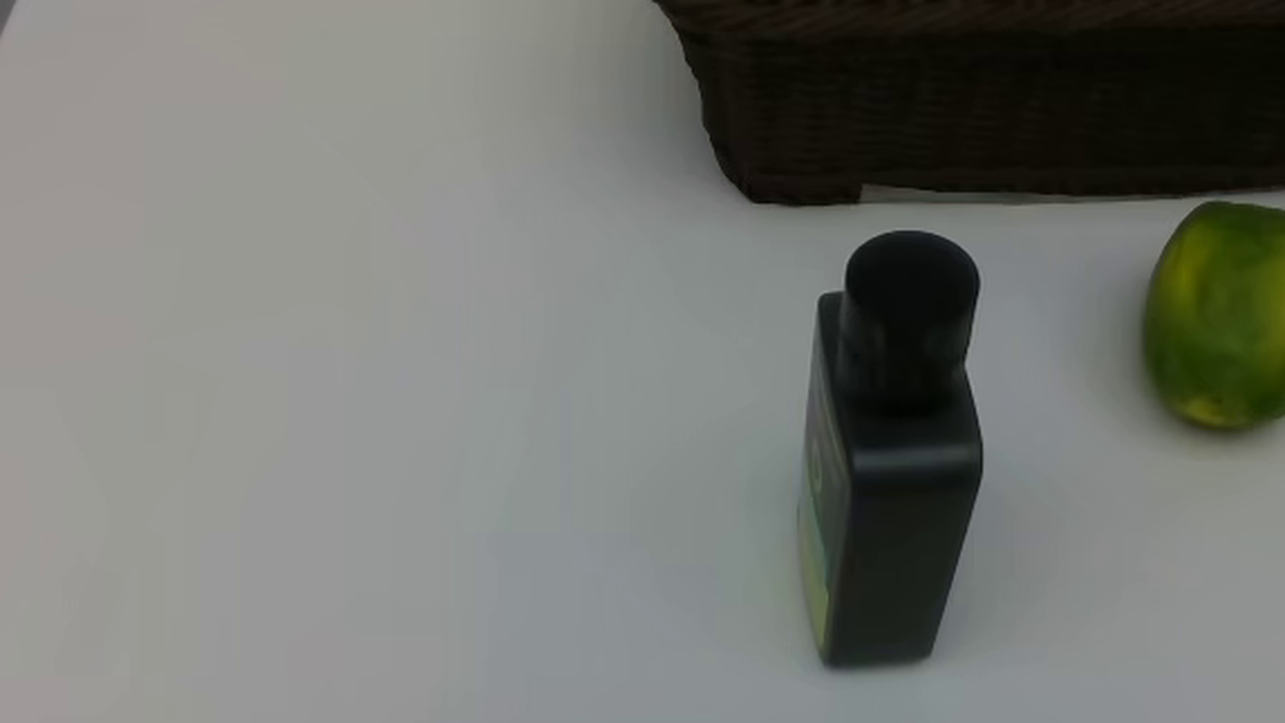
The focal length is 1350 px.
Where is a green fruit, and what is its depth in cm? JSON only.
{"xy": [1245, 289], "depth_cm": 43.5}
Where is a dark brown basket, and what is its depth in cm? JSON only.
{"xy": [1037, 77], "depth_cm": 47.3}
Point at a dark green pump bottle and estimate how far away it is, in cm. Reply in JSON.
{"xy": [892, 428], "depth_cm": 33.6}
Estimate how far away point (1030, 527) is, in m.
0.445
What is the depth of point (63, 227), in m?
0.519
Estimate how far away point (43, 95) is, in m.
0.565
